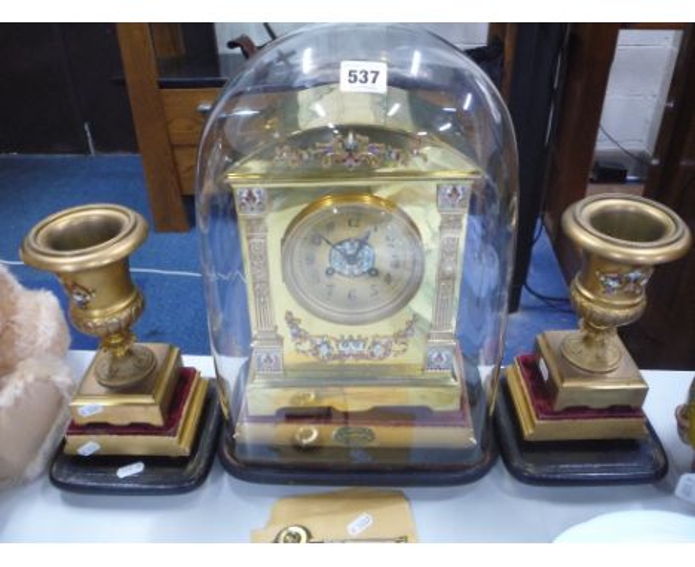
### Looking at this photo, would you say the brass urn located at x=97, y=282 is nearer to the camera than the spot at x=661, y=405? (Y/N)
Y.

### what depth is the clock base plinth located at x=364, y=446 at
Roughly 930 millimeters.

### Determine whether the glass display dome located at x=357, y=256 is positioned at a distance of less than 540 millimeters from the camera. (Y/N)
N.

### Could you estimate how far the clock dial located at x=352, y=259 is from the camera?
Estimated at 875 millimeters.

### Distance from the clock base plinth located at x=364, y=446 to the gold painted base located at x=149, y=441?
206 millimeters

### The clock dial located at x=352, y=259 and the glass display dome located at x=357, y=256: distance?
About 5 millimeters apart.

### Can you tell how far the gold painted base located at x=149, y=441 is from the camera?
I'd say 904 millimeters.

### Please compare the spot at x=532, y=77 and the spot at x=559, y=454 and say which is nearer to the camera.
the spot at x=559, y=454

